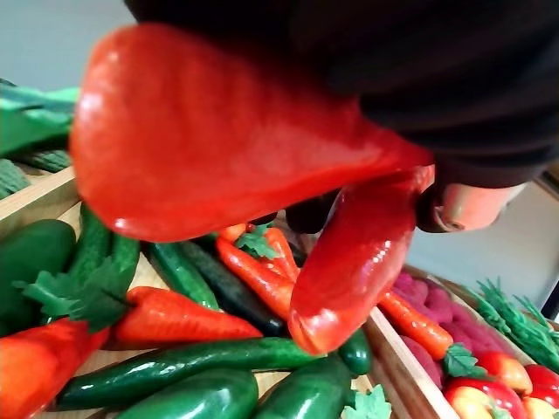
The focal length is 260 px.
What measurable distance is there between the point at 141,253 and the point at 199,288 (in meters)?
0.07

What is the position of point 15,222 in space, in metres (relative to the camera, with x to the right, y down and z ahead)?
(-0.196, 0.004, 0.188)

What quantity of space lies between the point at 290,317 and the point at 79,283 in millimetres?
142

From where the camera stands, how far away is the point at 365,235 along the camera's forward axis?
0.09 meters

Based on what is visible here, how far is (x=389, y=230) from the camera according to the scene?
0.298 ft

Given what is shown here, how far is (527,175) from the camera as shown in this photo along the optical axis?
6.7 cm

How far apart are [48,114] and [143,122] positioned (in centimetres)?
1.5

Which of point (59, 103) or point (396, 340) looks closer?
point (59, 103)

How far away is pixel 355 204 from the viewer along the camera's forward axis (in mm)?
97

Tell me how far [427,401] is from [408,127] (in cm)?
25.6

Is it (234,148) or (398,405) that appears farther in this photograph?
(398,405)

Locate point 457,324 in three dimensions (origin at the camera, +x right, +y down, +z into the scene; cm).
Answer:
(25.9, 16.4, 40.3)

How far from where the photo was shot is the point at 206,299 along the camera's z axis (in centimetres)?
22.4

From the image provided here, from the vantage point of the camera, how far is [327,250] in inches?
3.70

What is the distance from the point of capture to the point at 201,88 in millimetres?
54

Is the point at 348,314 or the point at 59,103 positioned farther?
the point at 348,314

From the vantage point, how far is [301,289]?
92mm
